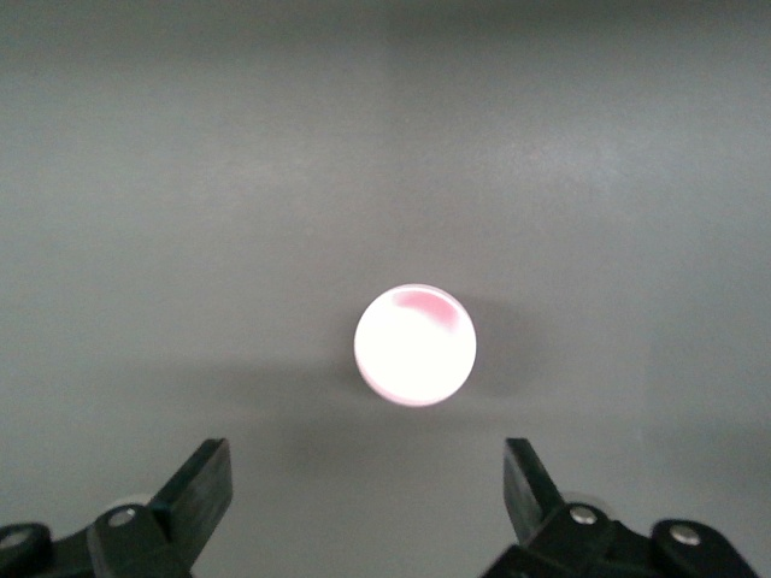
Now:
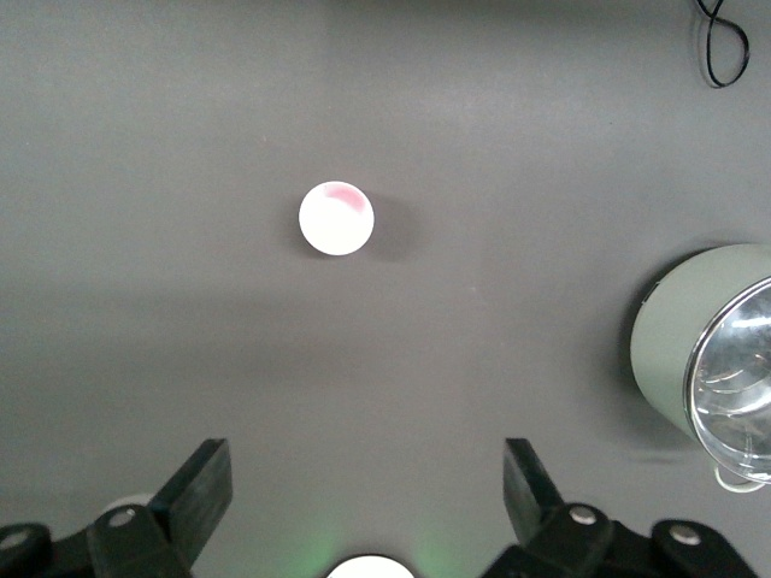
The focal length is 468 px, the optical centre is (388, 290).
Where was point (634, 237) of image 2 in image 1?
out of view
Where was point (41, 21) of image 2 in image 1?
[45, 117]
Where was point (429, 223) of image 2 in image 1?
[559, 335]
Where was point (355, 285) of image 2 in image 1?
[450, 435]
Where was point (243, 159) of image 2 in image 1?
[283, 261]
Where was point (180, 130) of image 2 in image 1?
[200, 230]
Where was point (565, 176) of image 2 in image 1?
out of view
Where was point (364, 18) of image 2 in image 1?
[440, 55]
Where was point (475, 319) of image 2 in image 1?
[648, 485]
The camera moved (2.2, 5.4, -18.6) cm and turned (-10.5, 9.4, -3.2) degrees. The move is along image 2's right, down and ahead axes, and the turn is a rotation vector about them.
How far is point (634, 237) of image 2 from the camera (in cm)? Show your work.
Same point in image 1: out of view, so can't triangulate
Estimated depth ≈ 57.9 cm
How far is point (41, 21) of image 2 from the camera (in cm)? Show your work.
Same point in image 1: (45, 117)
Lens distortion: small
Without the rotation = (45, 117) rotated by (10.5, -9.4, 3.2) degrees = (-123, -56)
Parallax in x = -123 − 41 = -164 px
Pixels from centre = -123 − 388 = -511 px
Depth = (focal length × move right − pixels from centre × move ahead) ÷ parallax = (468 × 2.2 − (-511) × (-18.6)) ÷ (-164) = (1029.6 − 9504.6) ÷ (-164) = -8475 ÷ (-164) = 51.7 cm
